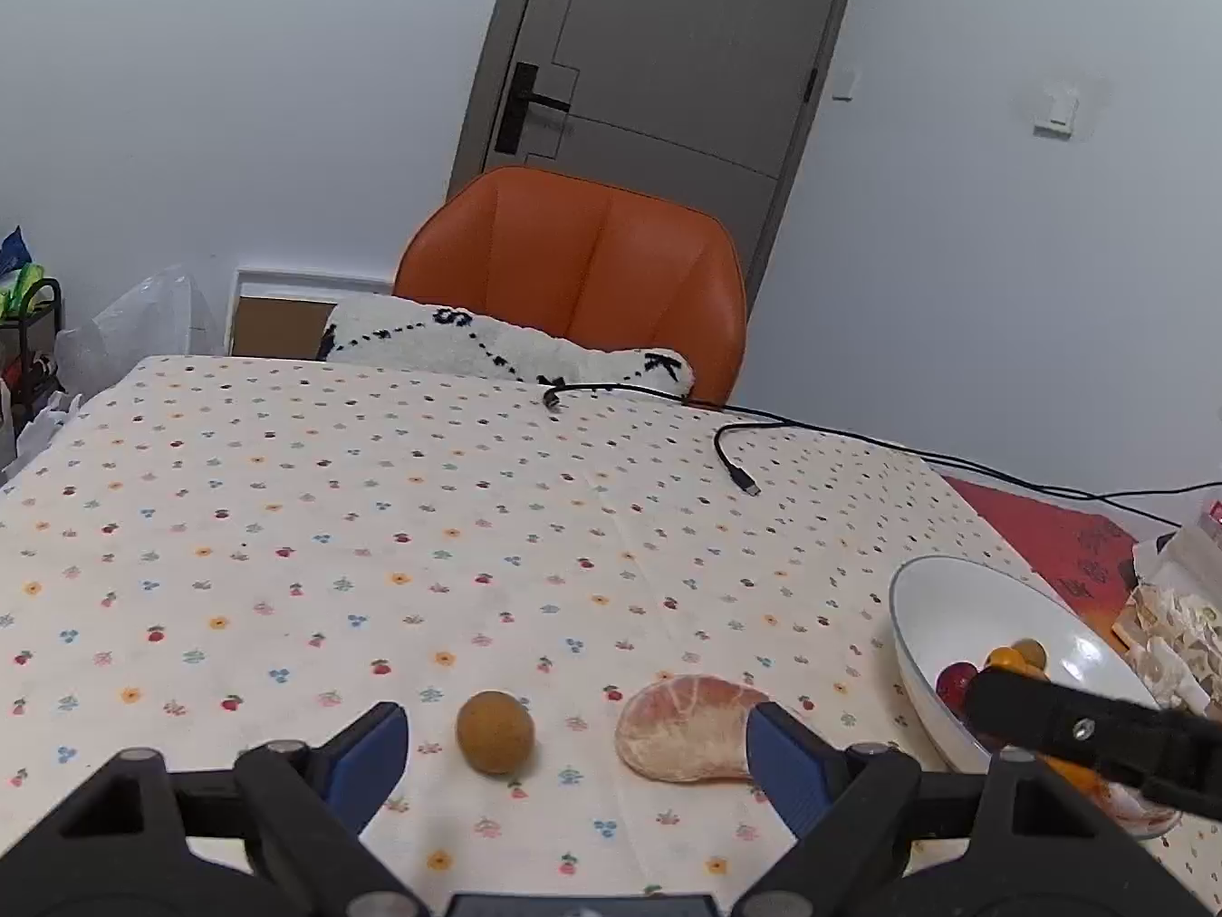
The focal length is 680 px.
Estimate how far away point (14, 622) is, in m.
0.19
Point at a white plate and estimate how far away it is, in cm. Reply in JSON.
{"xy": [951, 608], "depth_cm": 33.4}
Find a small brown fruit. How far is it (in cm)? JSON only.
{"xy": [494, 731], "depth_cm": 20.0}
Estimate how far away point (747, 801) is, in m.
0.22
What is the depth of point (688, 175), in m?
1.50
